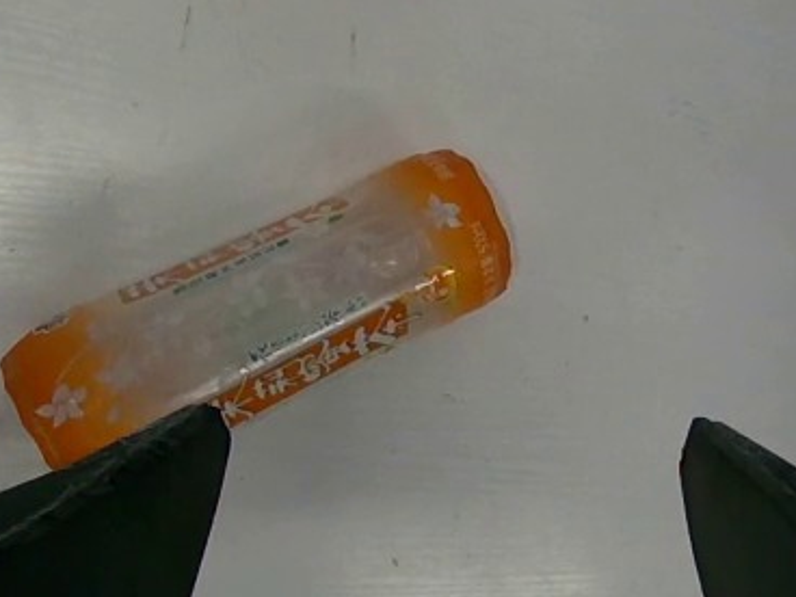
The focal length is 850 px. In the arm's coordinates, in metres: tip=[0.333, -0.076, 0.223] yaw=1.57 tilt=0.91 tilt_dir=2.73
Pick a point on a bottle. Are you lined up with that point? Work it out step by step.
Bottle: pixel (256, 319)
Going straight down, the gripper lands at: (267, 354)
Gap right in the image ≈ -0.003 m
Gap up in the image ≈ 0.011 m
Image right, in the arm's axes = (cos(yaw), sin(yaw)) = (cos(1.57), sin(1.57)) = (0.001, 1.000)
Image up, in the arm's axes = (-sin(yaw), cos(yaw)) = (-1.000, 0.001)
Move = gap right × image right + gap up × image up = -0.003 × (0.001, 1.000) + 0.011 × (-1.000, 0.001) = (-0.011, -0.003) m
Target = tip + move = (0.333, -0.076) + (-0.011, -0.003) = (0.322, -0.079) m
Distance to move = √((-0.011)² + (-0.003)²) = 0.011 m
Lined up (within 0.02 m)? 0.011 < 0.02, so yes
